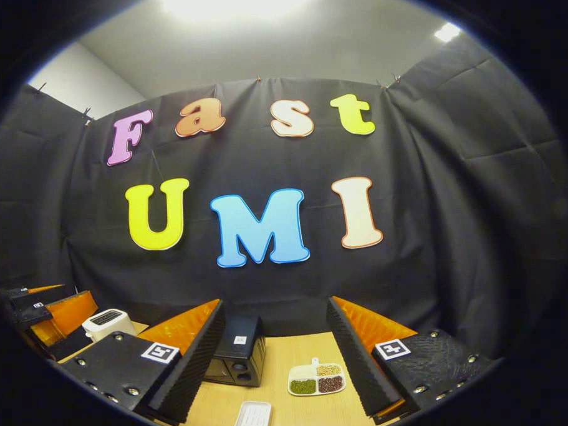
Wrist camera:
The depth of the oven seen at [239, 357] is 32.9 cm.
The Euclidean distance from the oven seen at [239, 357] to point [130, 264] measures 66.2 cm.
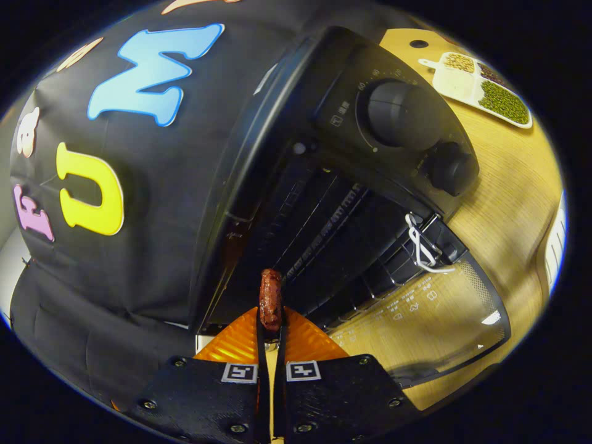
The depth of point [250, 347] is 7.8 cm.
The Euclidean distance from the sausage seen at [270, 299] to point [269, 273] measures 2.2 cm.
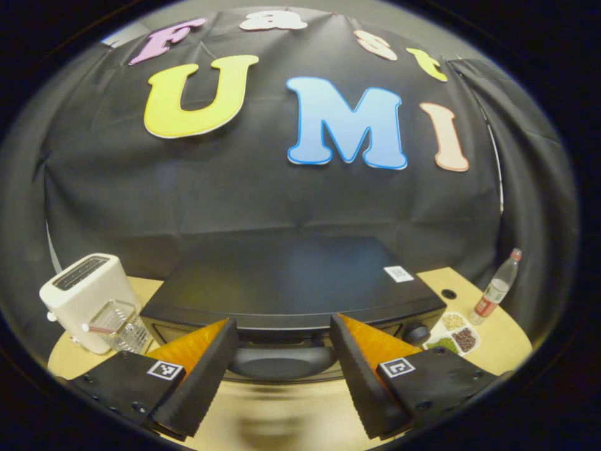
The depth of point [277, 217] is 51.2 cm.
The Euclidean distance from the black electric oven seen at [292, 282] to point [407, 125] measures 61.9 cm.
